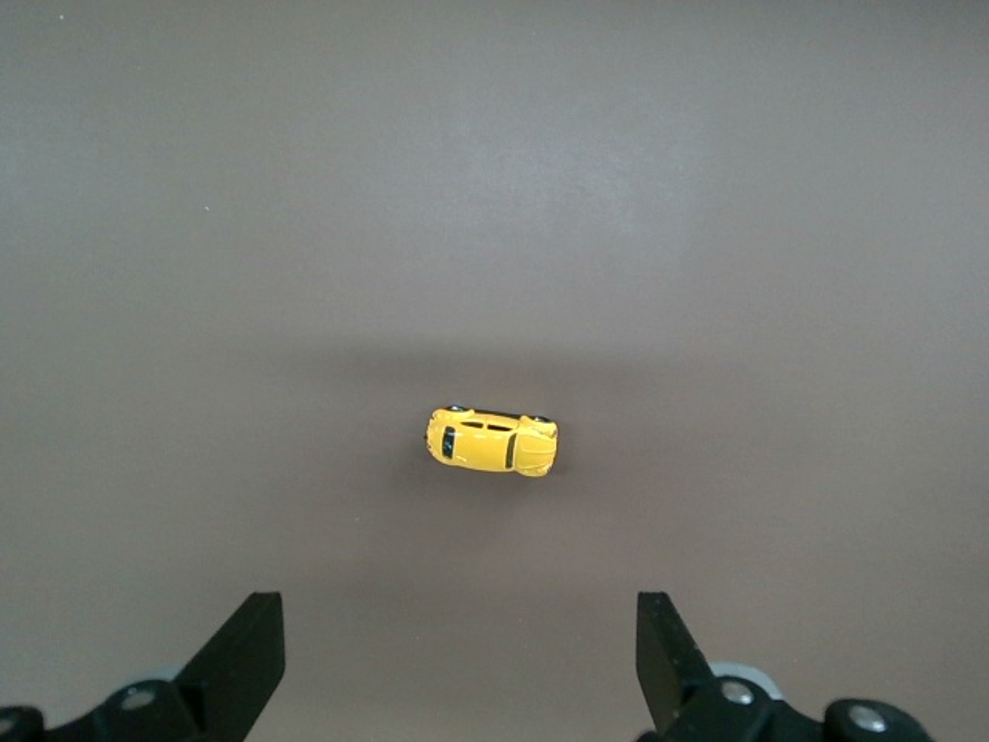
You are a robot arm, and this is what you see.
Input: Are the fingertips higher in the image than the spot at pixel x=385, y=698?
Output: Yes.
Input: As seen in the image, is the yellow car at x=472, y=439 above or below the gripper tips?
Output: In the image, the yellow car at x=472, y=439 is above the gripper tips.
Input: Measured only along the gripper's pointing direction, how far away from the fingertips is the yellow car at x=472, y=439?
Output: Looks like 0.302 m.
